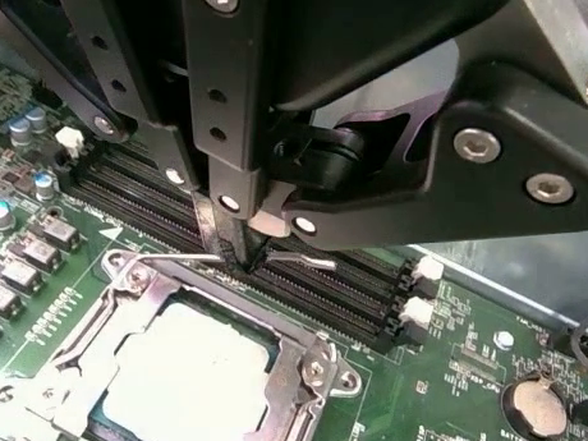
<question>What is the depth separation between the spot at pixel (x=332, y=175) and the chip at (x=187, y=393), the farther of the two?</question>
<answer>Seen from the camera, the chip at (x=187, y=393) lies further off than the spot at pixel (x=332, y=175) by about 1.8 inches.</answer>
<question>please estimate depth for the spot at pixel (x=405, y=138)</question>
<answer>The depth at the spot at pixel (x=405, y=138) is 4.0 inches.</answer>
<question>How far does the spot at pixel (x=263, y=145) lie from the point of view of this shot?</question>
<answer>Along the camera's viewing axis, the spot at pixel (x=263, y=145) is 3.9 inches out.</answer>
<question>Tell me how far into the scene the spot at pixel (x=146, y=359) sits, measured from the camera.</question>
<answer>In this image, the depth of the spot at pixel (x=146, y=359) is roughly 6.3 inches.</answer>
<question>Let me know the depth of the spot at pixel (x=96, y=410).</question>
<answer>The spot at pixel (x=96, y=410) appears at a camera distance of 5.9 inches.</answer>
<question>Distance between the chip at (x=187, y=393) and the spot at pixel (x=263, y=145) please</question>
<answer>As the crow flies, the chip at (x=187, y=393) to the spot at pixel (x=263, y=145) is 3.7 inches.</answer>
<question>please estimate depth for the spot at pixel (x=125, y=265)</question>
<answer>The spot at pixel (x=125, y=265) has a depth from the camera of 7.3 inches.</answer>
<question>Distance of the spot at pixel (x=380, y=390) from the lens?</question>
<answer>Judging by eye, the spot at pixel (x=380, y=390) is 7.2 inches from the camera.</answer>
